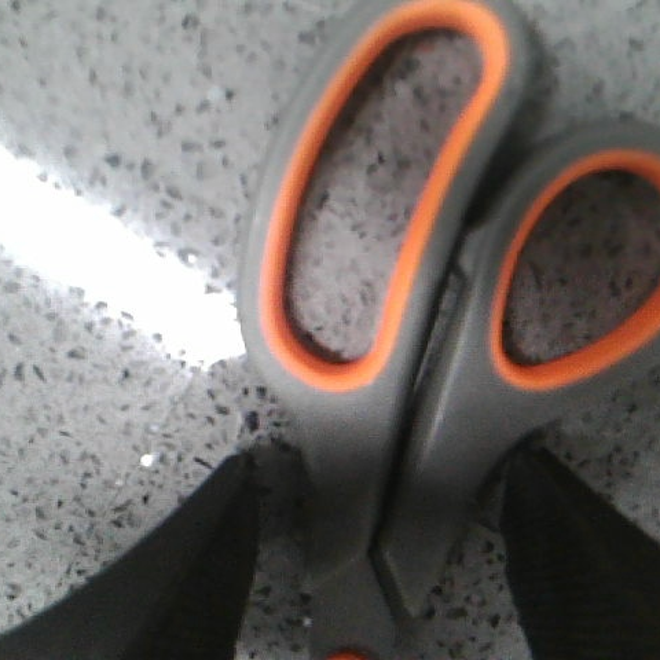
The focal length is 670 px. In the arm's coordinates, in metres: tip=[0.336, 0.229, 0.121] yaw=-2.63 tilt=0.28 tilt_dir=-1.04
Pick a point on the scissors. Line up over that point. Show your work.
Scissors: at (393, 399)
Going straight down, the gripper lands at: (388, 496)
Gap right in the image ≈ 0.001 m
Gap up in the image ≈ 0.018 m
Image right, in the arm's axes = (cos(yaw), sin(yaw)) = (cos(-2.63), sin(-2.63)) = (-0.872, -0.490)
Image up, in the arm's axes = (-sin(yaw), cos(yaw)) = (0.490, -0.872)
Move = gap right · image right + gap up · image up = 0.001 · (-0.872, -0.490) + 0.018 · (0.490, -0.872) = (0.008, -0.016) m
Goal = tip + move = (0.336, 0.229) + (0.008, -0.016) = (0.344, 0.213) m
Distance to move = √(0.008² + (-0.016)²) = 0.018 m
Lined up already (within 0.02 m)? 0.018 < 0.02, so yes
